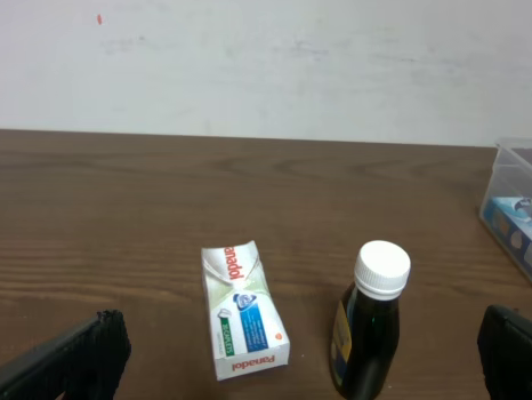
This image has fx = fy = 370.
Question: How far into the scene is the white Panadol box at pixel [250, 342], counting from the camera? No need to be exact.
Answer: 25 cm.

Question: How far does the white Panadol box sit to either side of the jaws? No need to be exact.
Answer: Left 3 cm.

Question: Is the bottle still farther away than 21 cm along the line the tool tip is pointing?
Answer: No.

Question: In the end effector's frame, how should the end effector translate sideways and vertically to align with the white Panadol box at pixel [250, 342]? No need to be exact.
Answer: Left 3 cm / down 13 cm.

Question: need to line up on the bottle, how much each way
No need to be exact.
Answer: Right 4 cm / down 10 cm.

